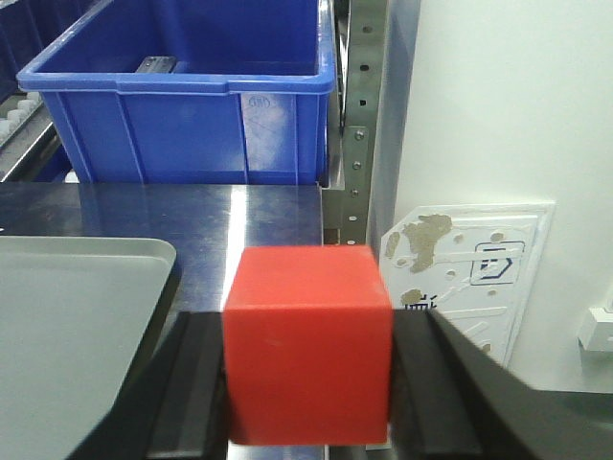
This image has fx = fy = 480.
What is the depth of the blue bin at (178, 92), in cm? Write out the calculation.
True span ≈ 31.5 cm
Endpoints: (41, 92), (329, 92)
Apparent span = 329 - 41 = 288 px
Distance from the camera = focal length × true span / apparent span = 480 × 31.5 / 288 = 52.5 cm
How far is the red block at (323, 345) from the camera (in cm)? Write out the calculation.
True span ≈ 3.3 cm
Endpoints: (224, 345), (391, 345)
Apparent span = 391 - 224 = 167 px
Distance from the camera = focal length × true span / apparent span = 480 × 3.3 / 167 = 9.5 cm
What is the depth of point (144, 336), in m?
0.367
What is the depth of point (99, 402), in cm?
32.6
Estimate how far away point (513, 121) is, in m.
0.772
